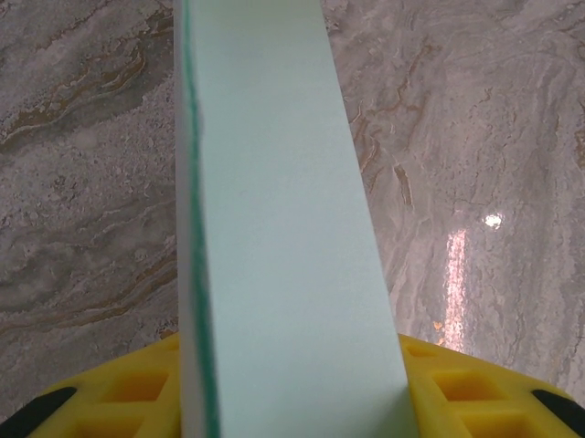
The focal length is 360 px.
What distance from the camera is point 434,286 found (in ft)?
0.609

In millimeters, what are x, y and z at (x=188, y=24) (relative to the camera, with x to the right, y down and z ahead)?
(-26, -48, 87)

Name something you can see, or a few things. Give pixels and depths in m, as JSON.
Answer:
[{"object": "box", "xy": [275, 229], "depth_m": 0.070}]

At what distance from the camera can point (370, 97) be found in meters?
0.220

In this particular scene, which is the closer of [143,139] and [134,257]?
[134,257]

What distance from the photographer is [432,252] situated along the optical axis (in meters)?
0.192

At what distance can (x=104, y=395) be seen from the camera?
61mm

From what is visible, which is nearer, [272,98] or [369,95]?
[272,98]

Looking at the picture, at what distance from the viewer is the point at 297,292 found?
0.217ft

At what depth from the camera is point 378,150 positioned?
208 mm

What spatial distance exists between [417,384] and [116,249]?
15.9 cm

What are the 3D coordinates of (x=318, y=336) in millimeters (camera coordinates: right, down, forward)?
(4, 21, 64)

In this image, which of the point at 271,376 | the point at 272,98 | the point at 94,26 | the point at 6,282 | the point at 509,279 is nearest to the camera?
the point at 271,376

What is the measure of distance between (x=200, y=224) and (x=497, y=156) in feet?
0.676

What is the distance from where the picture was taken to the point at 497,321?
183 mm

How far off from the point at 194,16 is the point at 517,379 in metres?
0.105

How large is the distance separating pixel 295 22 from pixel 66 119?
0.163 metres

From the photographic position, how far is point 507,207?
0.204 m
